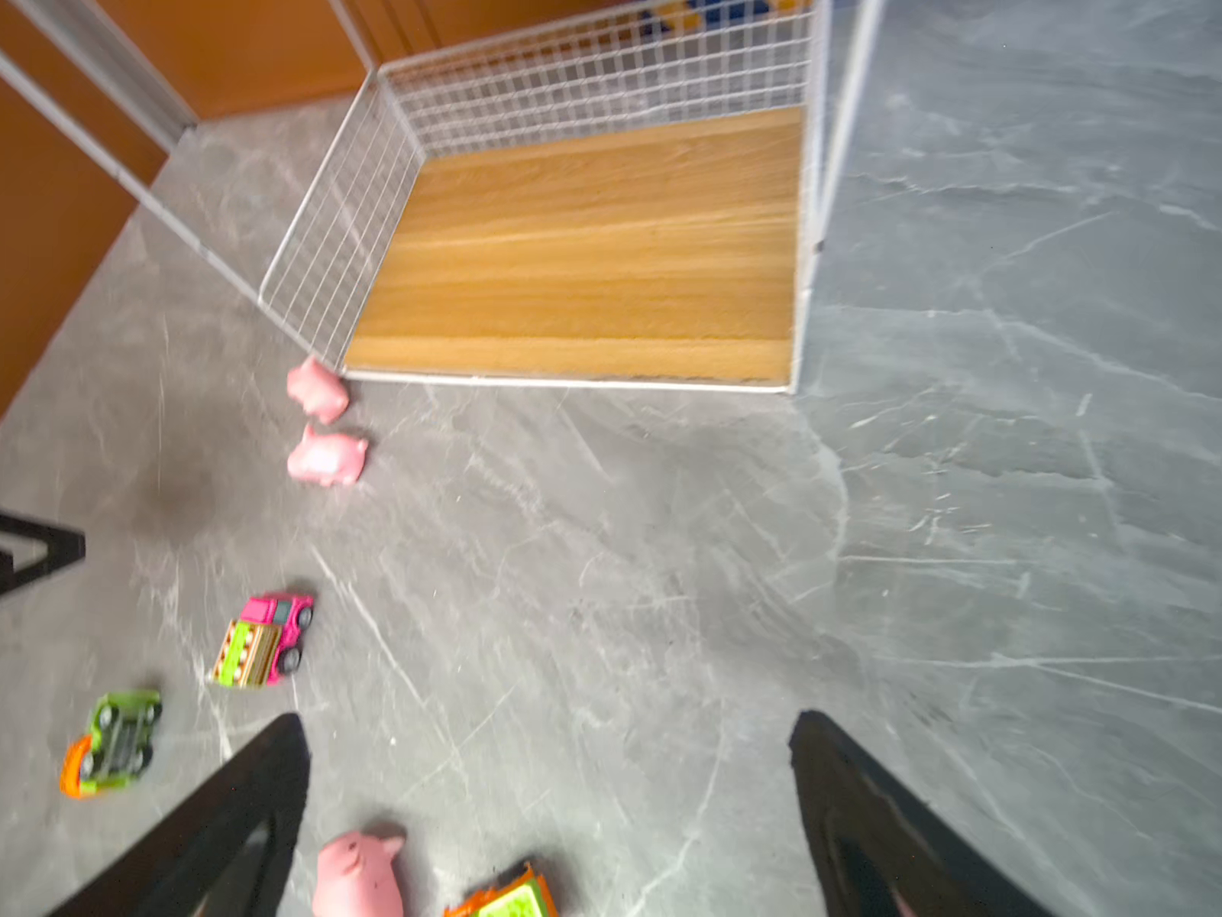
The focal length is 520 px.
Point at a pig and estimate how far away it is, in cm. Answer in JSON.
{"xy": [355, 861], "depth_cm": 22.2}
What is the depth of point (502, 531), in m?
0.290
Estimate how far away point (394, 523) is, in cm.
31.5
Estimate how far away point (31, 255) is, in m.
0.542
